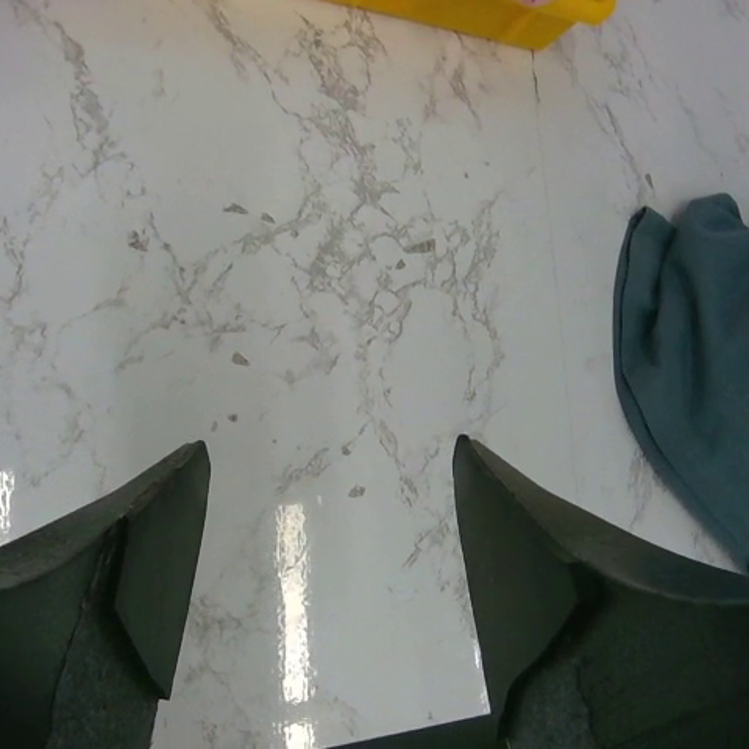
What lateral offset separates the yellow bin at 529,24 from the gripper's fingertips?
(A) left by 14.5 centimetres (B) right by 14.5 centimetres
(B)
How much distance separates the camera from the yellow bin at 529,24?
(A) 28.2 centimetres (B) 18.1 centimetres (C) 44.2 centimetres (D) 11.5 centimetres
(C)
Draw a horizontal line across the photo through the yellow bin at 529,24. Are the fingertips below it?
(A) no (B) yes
(B)
